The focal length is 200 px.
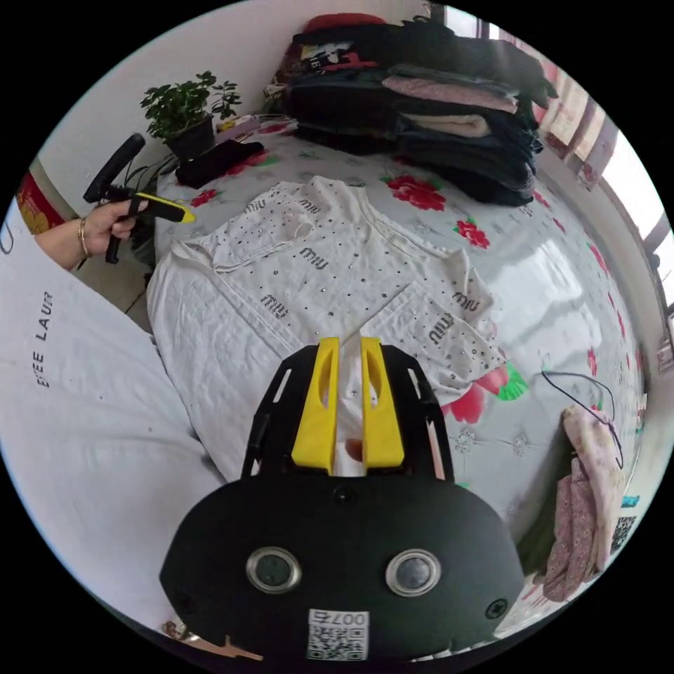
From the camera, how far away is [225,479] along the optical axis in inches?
7.49

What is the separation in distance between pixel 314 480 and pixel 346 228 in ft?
1.06

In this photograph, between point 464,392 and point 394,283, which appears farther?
point 394,283

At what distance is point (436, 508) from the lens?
38 millimetres

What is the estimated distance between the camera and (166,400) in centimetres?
19.5

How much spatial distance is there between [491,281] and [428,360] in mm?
205

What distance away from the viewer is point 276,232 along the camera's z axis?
0.28m

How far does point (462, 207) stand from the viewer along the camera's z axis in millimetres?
322

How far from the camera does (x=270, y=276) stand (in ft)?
0.84

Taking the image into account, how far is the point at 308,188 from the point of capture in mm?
302

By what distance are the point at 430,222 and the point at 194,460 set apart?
0.52 meters

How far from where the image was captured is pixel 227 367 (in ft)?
0.71

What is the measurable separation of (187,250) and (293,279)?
0.706 feet

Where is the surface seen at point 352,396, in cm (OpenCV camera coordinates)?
(1.5, 6.0, 21.4)

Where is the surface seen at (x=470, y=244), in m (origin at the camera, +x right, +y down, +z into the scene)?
(0.242, -0.181, 0.289)

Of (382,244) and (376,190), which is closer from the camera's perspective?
(382,244)

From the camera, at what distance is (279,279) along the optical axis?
0.843 feet

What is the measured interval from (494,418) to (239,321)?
0.36 metres

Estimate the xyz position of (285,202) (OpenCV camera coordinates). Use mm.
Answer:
(-97, -255, 297)

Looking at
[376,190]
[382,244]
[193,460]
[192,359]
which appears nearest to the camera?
[193,460]

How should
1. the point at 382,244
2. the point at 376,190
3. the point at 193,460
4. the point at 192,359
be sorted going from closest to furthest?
the point at 193,460
the point at 192,359
the point at 382,244
the point at 376,190

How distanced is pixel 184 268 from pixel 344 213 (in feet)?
0.94

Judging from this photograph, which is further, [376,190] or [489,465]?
[376,190]
